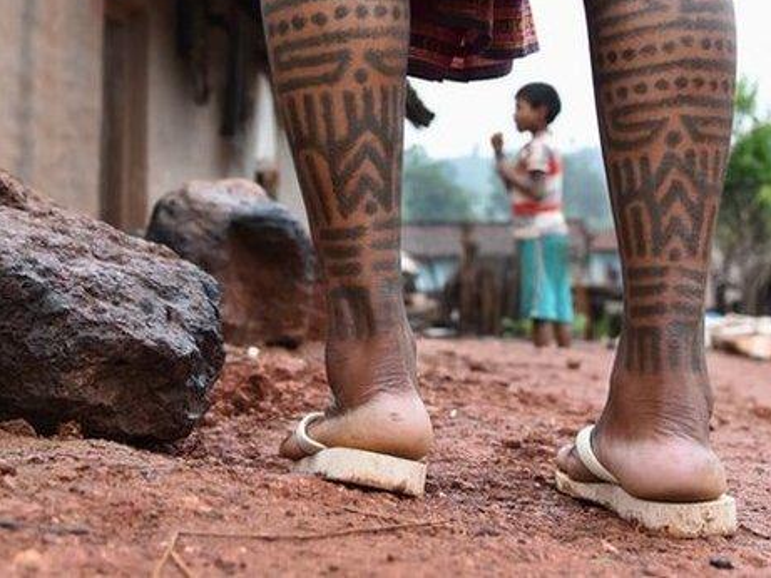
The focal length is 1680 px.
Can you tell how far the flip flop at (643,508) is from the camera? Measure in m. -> 1.16 metres.
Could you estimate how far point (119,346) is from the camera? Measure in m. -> 1.38 metres.
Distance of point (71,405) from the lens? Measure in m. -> 1.36 metres.
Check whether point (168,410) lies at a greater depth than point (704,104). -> Yes.
